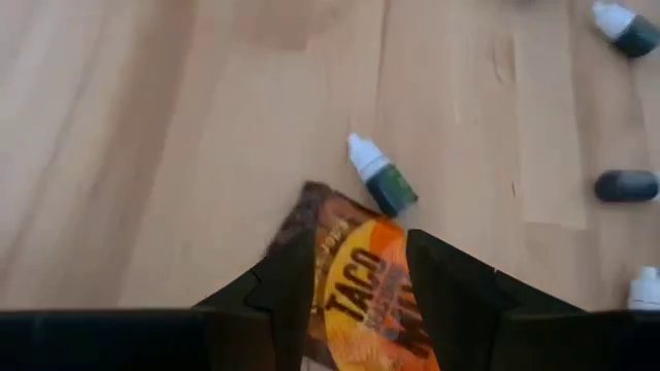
| distance from camera to the packet @ (360,299) (mm) | 160 |
| point (415,68) observed depth (mm) | 209 |
| direct distance the green-bodied vial @ (381,177)–the packet @ (360,299) (mm) | 60 |
| camera range to the green-bodied vial @ (381,177) (mm) | 168 |
